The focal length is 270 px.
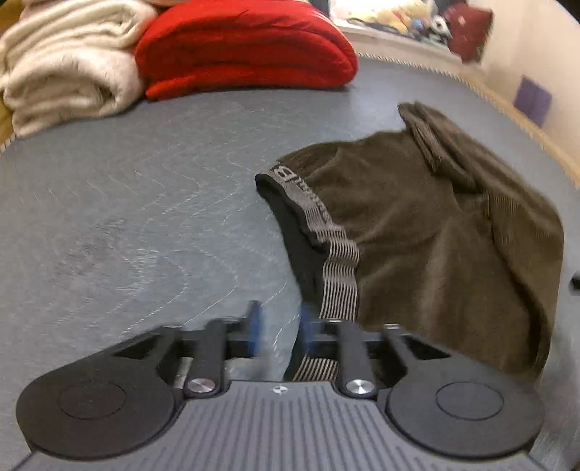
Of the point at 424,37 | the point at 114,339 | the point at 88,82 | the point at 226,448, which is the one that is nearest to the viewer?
the point at 226,448

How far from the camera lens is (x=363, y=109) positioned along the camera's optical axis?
1.947ft

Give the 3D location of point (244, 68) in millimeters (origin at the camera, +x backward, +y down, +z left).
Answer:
(-590, -446, 102)

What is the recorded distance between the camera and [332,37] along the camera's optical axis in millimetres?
531

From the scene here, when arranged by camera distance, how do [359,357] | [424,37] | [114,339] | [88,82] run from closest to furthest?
[359,357] → [114,339] → [88,82] → [424,37]

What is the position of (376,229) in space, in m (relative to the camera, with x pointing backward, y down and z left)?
(-0.305, -0.016, -0.107)

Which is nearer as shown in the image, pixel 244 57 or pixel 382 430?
pixel 382 430

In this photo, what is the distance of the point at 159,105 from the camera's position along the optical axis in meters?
0.58

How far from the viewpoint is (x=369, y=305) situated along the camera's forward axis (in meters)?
0.25

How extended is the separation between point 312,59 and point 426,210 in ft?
1.63

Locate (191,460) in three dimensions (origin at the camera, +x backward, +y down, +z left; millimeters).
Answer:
(-38, 41, 18)

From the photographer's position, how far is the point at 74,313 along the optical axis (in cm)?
24.2

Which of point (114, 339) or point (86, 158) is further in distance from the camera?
point (86, 158)

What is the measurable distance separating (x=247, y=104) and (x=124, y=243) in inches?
16.96

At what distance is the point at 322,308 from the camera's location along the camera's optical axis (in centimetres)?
23.3

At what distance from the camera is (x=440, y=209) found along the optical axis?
0.33 metres

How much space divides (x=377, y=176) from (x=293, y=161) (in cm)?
13.0

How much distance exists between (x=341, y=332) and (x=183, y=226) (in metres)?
0.29

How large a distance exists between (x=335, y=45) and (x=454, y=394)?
0.74 metres

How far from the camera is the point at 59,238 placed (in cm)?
30.8

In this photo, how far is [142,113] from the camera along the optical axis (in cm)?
56.0

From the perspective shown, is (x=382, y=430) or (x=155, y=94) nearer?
(x=382, y=430)

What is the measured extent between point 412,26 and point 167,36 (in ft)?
3.89
